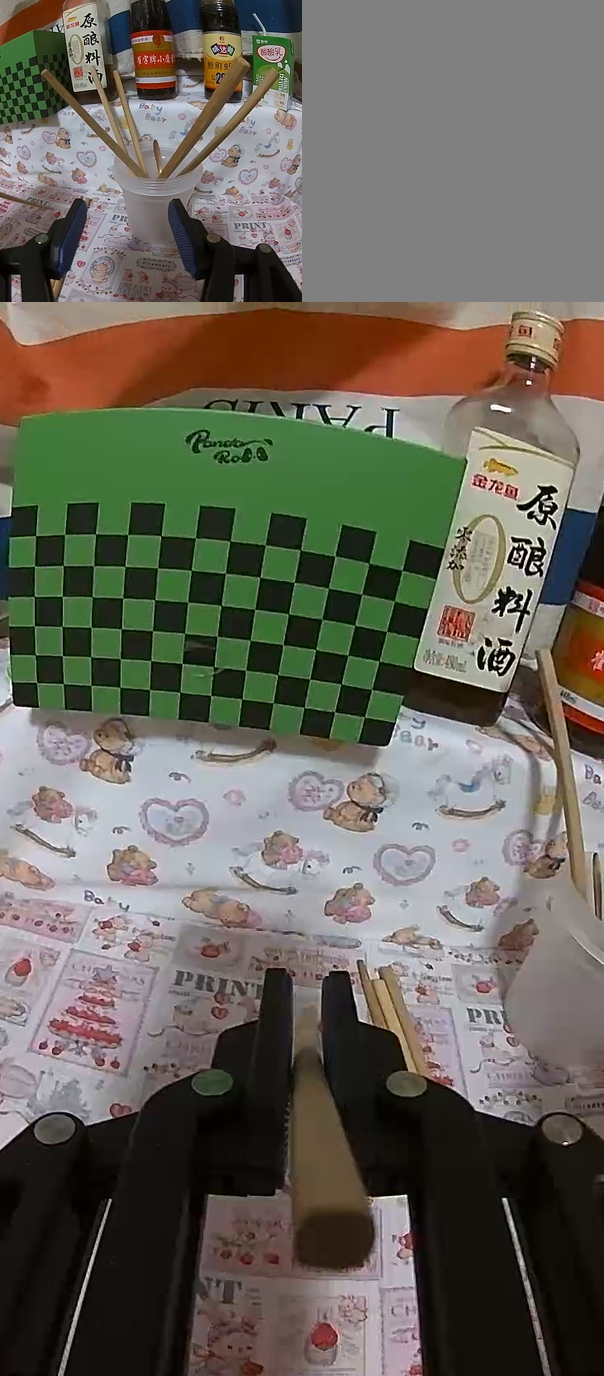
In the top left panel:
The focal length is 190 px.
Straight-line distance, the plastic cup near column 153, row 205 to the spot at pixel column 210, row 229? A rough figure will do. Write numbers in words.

One hundred ten millimetres.

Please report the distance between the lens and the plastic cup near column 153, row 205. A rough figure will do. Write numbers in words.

One hundred seventy-one millimetres.

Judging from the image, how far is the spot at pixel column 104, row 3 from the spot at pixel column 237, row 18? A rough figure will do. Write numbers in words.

Two hundred three millimetres.

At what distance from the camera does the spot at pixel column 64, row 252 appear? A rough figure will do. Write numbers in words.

Sixty-three millimetres.

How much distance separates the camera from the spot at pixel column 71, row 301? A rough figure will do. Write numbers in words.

One hundred twenty-nine millimetres.

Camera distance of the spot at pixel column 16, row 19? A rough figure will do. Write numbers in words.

Two hundred twenty-two millimetres.

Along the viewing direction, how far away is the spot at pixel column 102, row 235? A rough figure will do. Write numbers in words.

Two hundred twenty-one millimetres.

